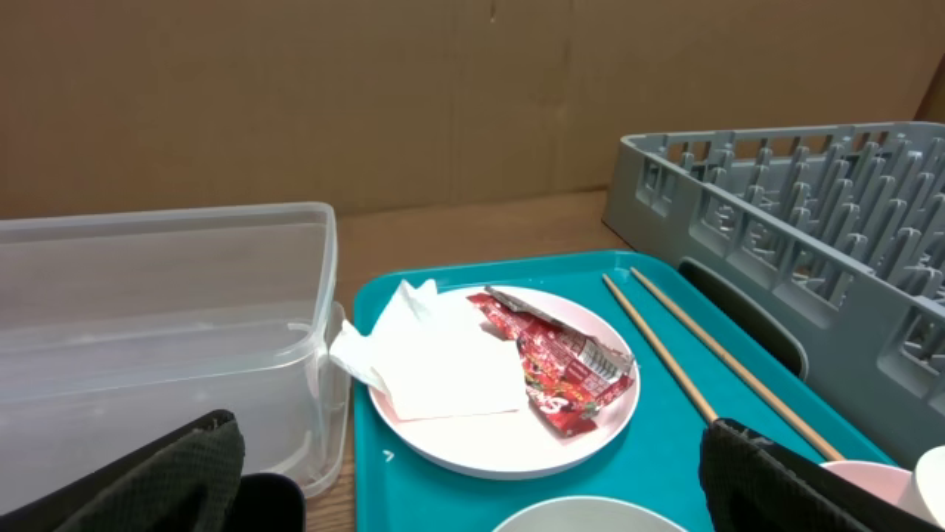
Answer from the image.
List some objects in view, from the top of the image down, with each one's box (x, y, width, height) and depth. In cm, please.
1. gray dish rack: [604, 123, 341, 343], 52.3 cm
2. clear plastic container: [0, 202, 348, 311], 37.4 cm
3. teal tray: [353, 251, 539, 281], 28.7 cm
4. wooden chopstick: [630, 267, 215, 194], 30.9 cm
5. wooden chopstick: [602, 275, 116, 149], 32.0 cm
6. white paper napkin: [329, 281, 198, 140], 33.0 cm
7. pink plate: [371, 287, 270, 193], 29.3 cm
8. red snack wrapper: [468, 287, 165, 150], 31.9 cm
9. pink plate: [821, 461, 90, 44], 22.9 cm

